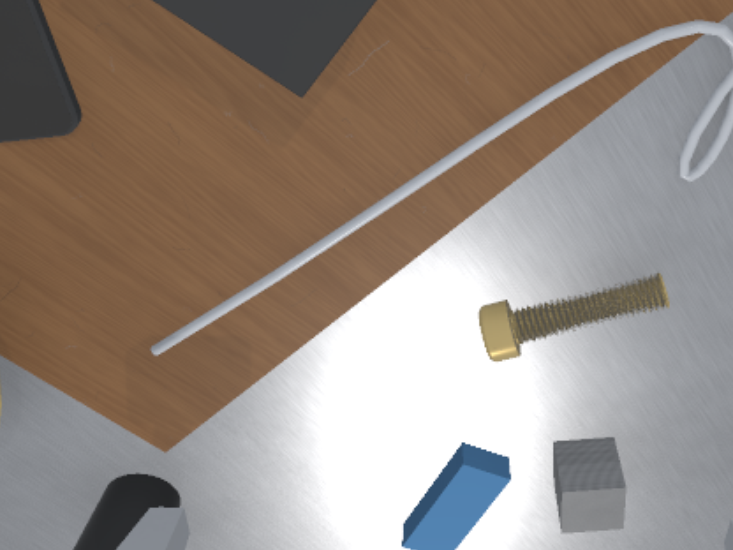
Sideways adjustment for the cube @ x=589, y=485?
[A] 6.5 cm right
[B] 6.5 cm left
A
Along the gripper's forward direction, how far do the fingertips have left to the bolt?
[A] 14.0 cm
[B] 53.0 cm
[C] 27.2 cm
C
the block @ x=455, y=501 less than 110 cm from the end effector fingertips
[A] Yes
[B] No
A
